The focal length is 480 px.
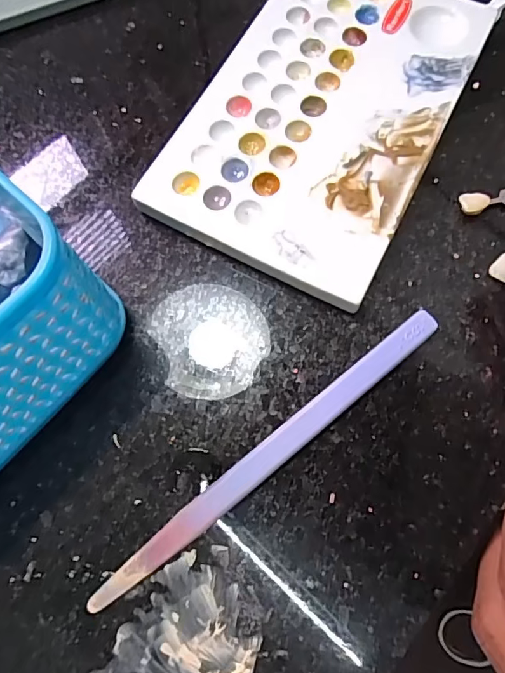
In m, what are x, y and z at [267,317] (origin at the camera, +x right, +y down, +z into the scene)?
(0.006, -0.007, 0.175)

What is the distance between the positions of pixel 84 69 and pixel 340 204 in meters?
0.134

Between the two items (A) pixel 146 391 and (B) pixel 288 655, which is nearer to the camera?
(B) pixel 288 655

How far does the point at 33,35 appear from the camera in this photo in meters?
0.215

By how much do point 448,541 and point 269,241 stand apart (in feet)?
0.376

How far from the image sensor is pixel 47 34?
0.215 metres

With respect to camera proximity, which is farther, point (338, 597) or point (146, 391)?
point (146, 391)

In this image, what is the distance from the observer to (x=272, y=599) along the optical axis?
0.150 meters

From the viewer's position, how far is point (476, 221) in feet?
0.592

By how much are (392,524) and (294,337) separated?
0.068 meters

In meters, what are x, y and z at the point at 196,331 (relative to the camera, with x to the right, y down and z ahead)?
(-0.020, -0.002, 0.174)

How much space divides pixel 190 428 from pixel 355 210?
0.097 metres

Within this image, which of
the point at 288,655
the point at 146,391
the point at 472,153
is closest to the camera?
the point at 288,655

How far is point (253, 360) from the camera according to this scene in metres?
0.170

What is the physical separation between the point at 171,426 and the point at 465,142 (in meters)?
0.163

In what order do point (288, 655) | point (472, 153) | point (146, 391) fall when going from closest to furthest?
point (288, 655) → point (146, 391) → point (472, 153)

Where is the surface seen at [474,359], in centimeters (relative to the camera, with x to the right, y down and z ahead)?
(7.9, 0.8, 16.6)

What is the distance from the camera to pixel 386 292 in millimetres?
175

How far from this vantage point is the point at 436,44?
19.3 centimetres

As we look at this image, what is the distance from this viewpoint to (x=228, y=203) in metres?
0.176

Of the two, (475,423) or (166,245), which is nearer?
(475,423)

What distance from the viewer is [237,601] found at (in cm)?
15.0

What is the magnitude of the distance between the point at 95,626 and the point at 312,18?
0.240 m
